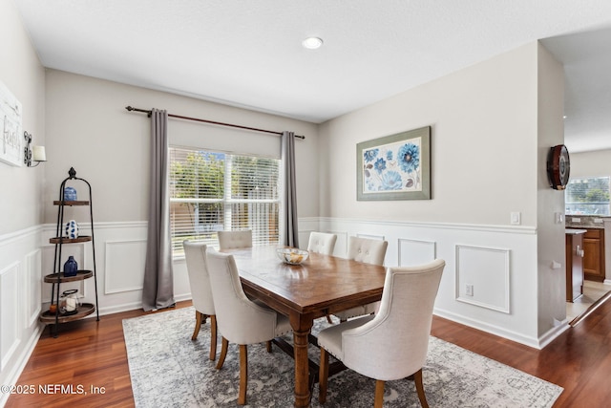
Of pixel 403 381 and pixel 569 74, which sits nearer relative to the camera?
pixel 403 381

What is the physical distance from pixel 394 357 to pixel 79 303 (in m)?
3.31

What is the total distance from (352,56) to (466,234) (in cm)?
212

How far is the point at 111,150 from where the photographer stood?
3.47 metres

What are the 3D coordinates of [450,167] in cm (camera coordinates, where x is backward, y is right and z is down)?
(-331, 157, -39)

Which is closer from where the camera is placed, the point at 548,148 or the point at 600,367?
the point at 600,367

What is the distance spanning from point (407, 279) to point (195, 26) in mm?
2426

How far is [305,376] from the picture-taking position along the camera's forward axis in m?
1.71

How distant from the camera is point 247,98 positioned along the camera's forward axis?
404 centimetres

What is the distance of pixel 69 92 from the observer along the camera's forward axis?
3250 mm

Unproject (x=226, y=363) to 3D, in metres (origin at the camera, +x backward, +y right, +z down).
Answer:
(-2.33, -0.60, 1.22)

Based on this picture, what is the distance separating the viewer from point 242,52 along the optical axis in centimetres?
282

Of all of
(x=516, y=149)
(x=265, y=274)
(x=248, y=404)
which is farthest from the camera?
(x=516, y=149)

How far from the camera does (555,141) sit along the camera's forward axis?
287 cm

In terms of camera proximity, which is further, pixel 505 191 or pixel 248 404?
pixel 505 191

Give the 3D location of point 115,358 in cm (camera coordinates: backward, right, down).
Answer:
(-244, -151, 123)

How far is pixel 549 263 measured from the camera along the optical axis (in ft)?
9.23

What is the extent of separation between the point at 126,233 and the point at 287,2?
2968 millimetres

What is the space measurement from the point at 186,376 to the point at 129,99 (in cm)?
307

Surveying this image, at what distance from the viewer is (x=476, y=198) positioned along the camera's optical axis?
308 cm

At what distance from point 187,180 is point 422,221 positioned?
2.98 metres

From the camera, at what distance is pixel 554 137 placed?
112 inches

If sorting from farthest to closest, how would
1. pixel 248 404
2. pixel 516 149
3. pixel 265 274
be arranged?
pixel 516 149 → pixel 265 274 → pixel 248 404
